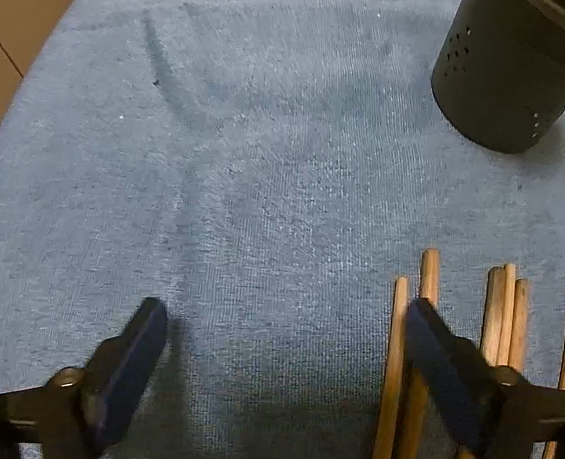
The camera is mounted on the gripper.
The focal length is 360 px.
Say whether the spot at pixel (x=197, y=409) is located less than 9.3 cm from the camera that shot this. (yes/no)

no

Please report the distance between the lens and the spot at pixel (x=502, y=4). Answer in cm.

roughly 10.1 cm

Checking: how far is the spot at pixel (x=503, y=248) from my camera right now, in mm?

roughly 143 mm

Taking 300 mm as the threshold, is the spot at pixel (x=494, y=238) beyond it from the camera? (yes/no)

no

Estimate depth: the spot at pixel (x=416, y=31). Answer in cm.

roughly 19.2 cm

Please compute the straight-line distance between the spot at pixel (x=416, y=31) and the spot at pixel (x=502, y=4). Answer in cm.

roughly 9.8 cm

